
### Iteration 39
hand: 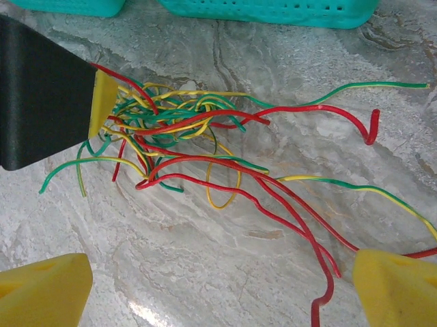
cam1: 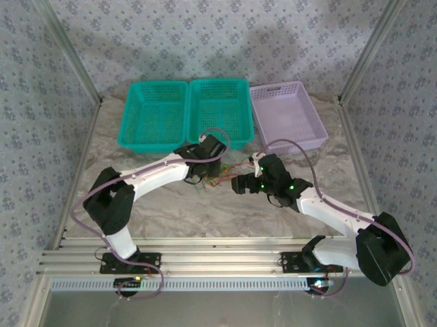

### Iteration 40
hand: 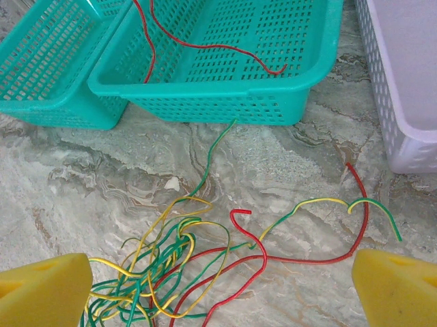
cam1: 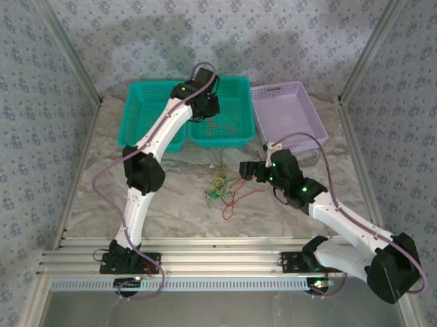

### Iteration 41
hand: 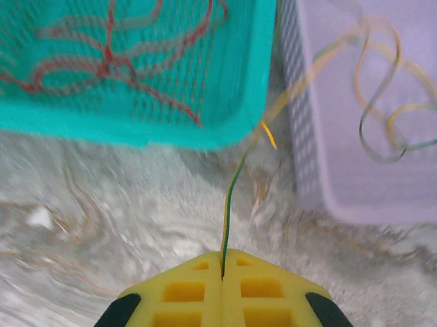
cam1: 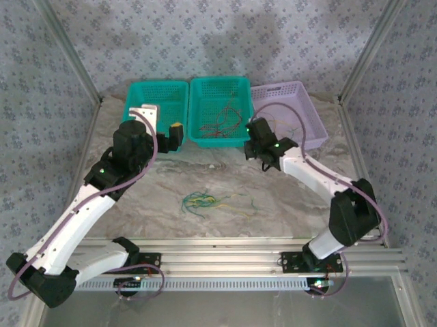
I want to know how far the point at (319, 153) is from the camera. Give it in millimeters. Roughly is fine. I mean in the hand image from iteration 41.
170mm
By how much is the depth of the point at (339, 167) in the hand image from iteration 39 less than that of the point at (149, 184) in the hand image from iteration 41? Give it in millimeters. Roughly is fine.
57mm
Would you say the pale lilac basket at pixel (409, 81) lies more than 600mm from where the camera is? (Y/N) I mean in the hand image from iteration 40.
N
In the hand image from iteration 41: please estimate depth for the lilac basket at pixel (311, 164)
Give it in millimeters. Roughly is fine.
198mm
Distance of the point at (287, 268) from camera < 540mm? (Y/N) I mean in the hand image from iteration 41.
Y
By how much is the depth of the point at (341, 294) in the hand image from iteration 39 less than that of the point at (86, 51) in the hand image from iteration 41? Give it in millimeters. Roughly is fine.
109mm
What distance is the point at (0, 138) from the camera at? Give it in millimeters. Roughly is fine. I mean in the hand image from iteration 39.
106mm
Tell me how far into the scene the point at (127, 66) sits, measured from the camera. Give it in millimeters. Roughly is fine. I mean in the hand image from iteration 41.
270mm
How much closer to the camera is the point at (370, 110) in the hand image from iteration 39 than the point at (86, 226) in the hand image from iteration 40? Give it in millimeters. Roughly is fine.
147mm
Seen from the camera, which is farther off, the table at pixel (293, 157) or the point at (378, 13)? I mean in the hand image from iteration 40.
the point at (378, 13)
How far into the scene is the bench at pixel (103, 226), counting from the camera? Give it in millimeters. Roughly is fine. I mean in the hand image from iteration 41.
235mm
